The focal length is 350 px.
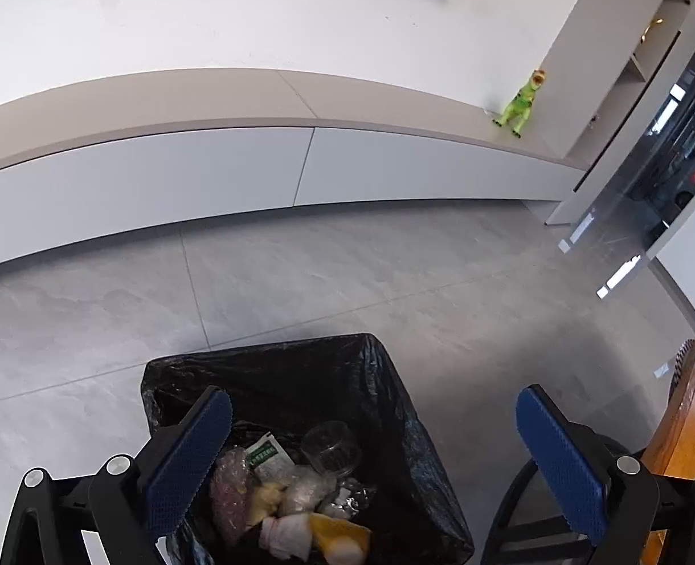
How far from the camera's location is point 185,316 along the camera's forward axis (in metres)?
0.66

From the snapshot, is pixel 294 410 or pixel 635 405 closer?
pixel 294 410

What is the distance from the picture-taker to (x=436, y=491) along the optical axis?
1.189 feet

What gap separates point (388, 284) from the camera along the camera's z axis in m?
0.88

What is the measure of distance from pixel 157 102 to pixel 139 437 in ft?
1.86

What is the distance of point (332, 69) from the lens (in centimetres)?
76.8

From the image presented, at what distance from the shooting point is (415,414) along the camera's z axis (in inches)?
16.73

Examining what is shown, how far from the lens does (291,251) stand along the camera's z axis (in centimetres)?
85.9

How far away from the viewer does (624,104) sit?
3.126ft

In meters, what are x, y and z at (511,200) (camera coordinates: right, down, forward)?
(0.748, -0.386, 1.468)

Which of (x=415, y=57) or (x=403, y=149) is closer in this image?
(x=403, y=149)

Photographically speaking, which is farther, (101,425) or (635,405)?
(635,405)

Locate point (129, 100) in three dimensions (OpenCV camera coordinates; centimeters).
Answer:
(-39.0, -32.3, 47.0)

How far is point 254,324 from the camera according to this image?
0.70 m

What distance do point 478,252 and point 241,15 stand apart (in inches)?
38.37

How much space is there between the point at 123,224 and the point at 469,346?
2.640 feet

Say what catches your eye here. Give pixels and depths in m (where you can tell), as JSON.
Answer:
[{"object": "yellow wrapper", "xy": [343, 541], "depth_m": 0.396}, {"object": "trash bin", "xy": [434, 479], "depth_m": 0.371}, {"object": "clear plastic cup", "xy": [332, 448]}, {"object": "green-and-white packet", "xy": [270, 453], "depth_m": 0.507}]

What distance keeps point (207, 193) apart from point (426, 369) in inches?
22.58
